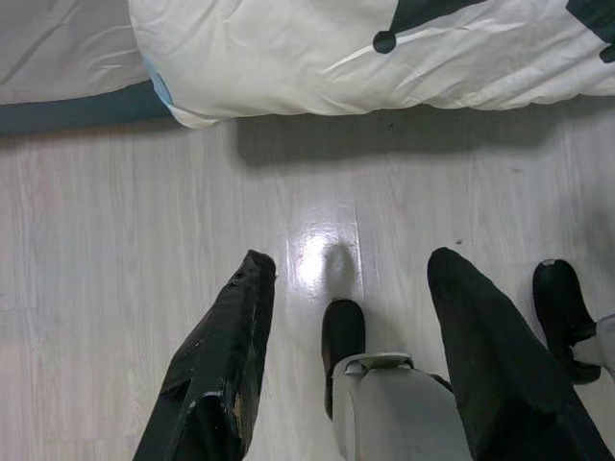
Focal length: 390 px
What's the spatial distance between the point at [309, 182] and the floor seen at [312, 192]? Estimated: 1.7 cm.
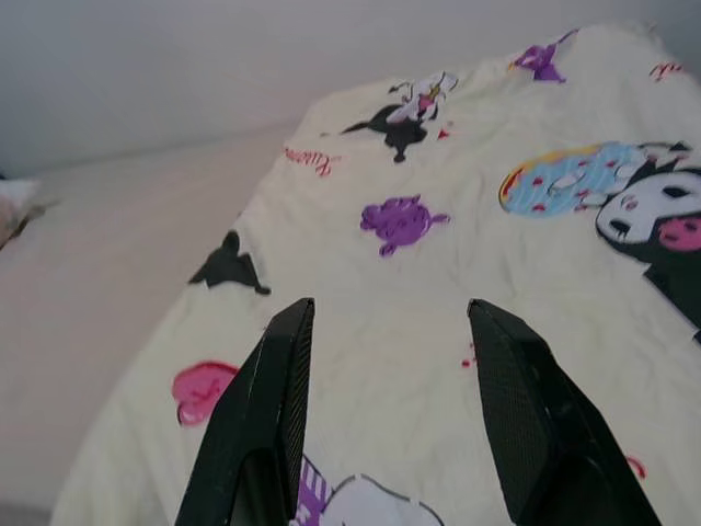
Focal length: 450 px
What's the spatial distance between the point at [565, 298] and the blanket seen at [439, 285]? Estimated: 11.8 cm.
